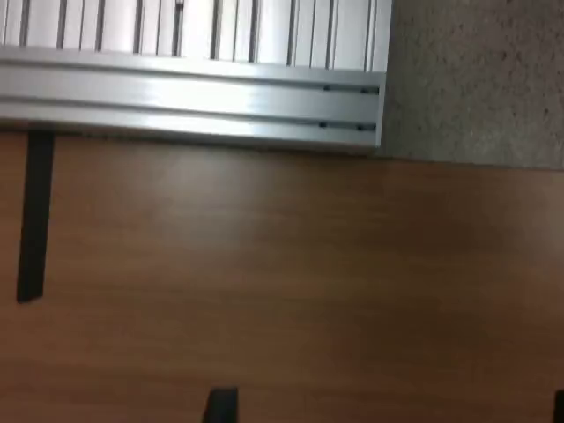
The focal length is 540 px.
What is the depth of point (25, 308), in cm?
48.1
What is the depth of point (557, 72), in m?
1.211
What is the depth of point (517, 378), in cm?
47.6
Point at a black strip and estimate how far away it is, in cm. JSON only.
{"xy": [34, 216], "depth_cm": 48.2}
